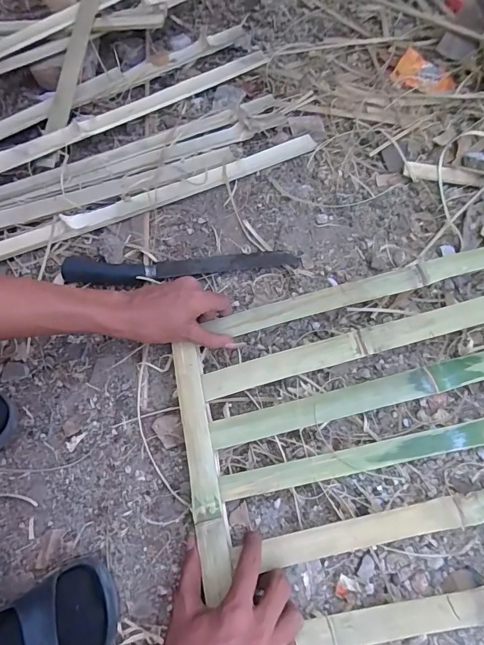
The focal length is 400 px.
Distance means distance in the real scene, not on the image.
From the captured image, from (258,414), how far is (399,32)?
2.336 feet

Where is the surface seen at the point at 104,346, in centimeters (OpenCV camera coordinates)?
(-17.0, 3.0, 50.1)

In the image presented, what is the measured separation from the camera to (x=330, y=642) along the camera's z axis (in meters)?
0.35

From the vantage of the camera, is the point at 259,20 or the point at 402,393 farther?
the point at 259,20

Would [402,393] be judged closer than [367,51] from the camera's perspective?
Yes

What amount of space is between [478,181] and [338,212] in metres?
0.20

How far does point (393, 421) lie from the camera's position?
449mm

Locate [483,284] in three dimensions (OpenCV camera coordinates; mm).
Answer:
(312, -49, 523)

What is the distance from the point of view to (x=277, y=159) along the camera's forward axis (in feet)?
1.96

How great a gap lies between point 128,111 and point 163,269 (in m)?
0.27

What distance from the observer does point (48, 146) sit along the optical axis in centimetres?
58.3

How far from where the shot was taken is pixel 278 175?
1.940 feet

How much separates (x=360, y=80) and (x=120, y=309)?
55.0 cm

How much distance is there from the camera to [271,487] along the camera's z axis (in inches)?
16.10

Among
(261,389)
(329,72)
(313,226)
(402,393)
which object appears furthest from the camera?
(329,72)

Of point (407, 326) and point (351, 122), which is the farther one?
point (351, 122)

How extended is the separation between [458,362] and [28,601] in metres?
0.48

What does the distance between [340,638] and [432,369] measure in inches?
10.56

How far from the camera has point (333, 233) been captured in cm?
55.9

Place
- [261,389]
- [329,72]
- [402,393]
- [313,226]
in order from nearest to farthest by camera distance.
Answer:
[402,393], [261,389], [313,226], [329,72]

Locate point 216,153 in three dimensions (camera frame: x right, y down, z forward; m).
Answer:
(-0.037, -0.250, 0.597)

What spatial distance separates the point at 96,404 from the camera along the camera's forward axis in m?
0.47

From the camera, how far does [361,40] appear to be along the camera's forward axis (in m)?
0.69
